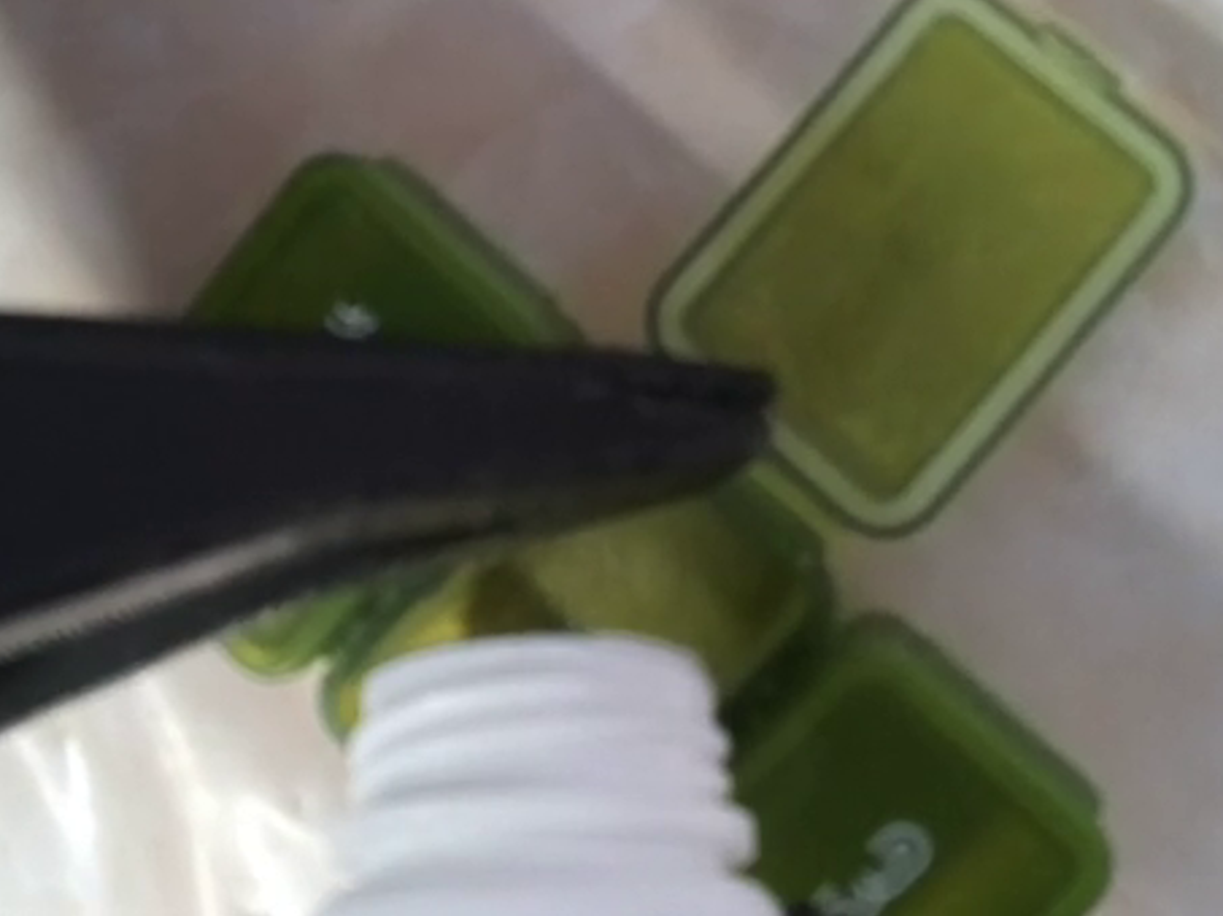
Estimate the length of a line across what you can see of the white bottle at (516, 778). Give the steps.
Real span ≈ 2.5 cm
Edge pixels: (352, 778), (727, 778)
Apparent span = 727 − 352 = 375 px
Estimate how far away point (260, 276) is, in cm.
11.5
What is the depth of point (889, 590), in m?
0.12
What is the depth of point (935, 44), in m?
0.11
